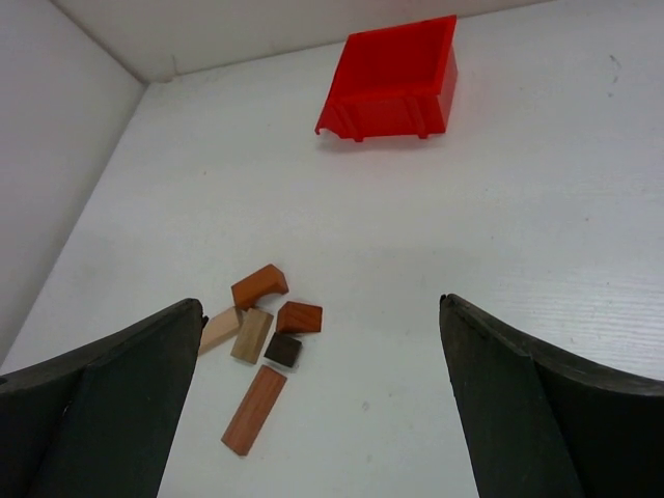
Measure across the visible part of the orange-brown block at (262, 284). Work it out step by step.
Actual size ≈ 6.5 cm
Edges: (233, 297), (284, 276)
Size in the image = √((284 - 233)² + (297 - 276)²) = 55 px
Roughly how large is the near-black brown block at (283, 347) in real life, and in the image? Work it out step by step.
Actual size ≈ 2.9 cm
Edges: (278, 362), (289, 336)
Size in the image = √((289 - 278)² + (362 - 336)²) = 28 px
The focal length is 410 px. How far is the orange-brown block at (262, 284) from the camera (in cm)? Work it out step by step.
Distance = focal length × actual size / size in the image = 410 × 6.5 / 55 = 48.5 cm
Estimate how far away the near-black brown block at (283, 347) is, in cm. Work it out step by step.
Distance = focal length × actual size / size in the image = 410 × 2.9 / 28 = 42.5 cm
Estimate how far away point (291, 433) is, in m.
0.416
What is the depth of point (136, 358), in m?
0.101
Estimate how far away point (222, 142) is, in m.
0.675
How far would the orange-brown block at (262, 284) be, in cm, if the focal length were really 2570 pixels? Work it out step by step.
Distance = focal length × actual size / size in the image = 2570 × 6.5 / 55 = 303.7 cm
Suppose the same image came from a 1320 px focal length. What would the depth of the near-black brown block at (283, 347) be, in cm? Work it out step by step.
Distance = focal length × actual size / size in the image = 1320 × 2.9 / 28 = 136.7 cm
